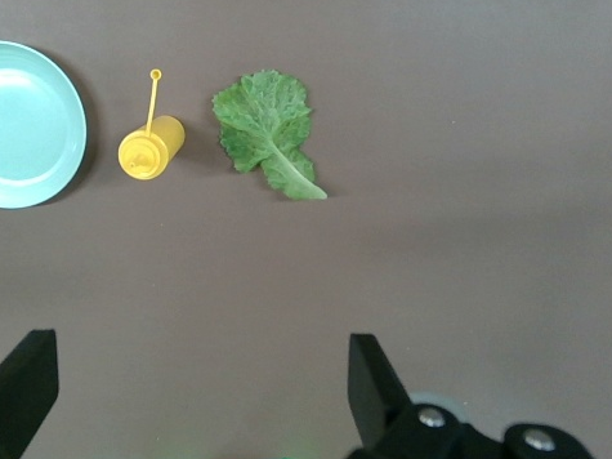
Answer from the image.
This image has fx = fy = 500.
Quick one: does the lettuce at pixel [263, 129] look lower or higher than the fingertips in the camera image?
In the camera image, the lettuce at pixel [263, 129] appears higher than the fingertips.
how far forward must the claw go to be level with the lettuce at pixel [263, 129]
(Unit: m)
0.435 meters more.
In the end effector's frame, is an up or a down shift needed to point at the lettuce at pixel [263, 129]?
Move the gripper up.
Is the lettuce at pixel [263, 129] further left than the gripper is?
no
